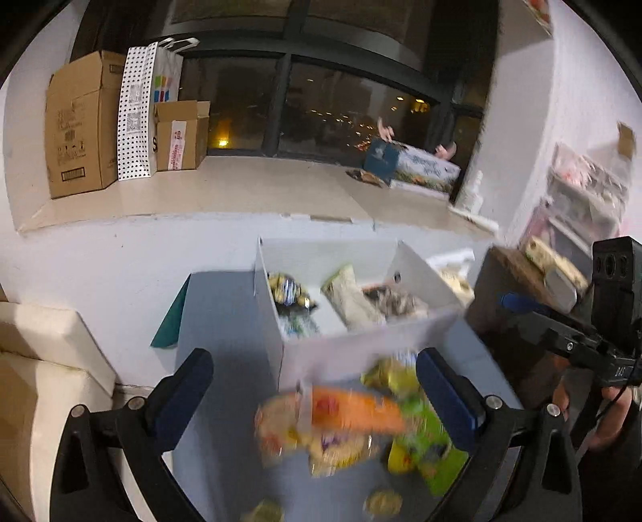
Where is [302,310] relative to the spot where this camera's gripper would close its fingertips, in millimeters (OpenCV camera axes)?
(-23, 21, 281)

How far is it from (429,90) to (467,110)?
18.3 centimetres

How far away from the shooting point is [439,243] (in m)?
0.587

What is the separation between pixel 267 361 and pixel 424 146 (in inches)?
44.18

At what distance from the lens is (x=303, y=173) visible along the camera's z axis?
712 mm

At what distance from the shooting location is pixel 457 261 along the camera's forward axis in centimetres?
43.7

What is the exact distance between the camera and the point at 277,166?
2.414ft

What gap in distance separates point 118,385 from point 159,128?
0.904 m

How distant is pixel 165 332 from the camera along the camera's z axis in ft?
1.691

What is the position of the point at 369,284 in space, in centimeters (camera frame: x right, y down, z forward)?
(11.2, 1.5, 51.5)

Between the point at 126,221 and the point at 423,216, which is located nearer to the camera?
the point at 126,221

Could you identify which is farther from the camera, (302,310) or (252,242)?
(252,242)

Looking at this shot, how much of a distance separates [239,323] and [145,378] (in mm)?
603

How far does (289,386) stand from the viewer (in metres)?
0.306

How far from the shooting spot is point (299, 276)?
452mm

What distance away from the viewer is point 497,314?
3.280 ft

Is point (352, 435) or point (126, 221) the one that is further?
point (126, 221)

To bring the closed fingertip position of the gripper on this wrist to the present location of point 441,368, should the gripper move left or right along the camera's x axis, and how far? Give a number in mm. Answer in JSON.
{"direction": "right", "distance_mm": 52}

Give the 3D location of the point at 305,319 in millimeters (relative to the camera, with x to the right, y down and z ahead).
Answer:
(-18, 69, 403)

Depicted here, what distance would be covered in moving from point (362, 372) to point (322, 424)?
0.131m

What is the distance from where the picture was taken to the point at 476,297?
32.31 inches

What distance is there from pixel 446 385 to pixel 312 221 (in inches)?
16.55

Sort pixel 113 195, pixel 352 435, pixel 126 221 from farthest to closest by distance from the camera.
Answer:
pixel 113 195, pixel 126 221, pixel 352 435

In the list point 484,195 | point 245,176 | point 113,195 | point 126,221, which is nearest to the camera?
point 126,221

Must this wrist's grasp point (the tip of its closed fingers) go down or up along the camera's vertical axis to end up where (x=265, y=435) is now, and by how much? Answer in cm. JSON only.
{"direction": "down", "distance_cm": 14.0}

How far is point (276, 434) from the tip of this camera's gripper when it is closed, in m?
0.176

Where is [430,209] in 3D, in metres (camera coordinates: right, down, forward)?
(0.355, -0.211, 0.691)
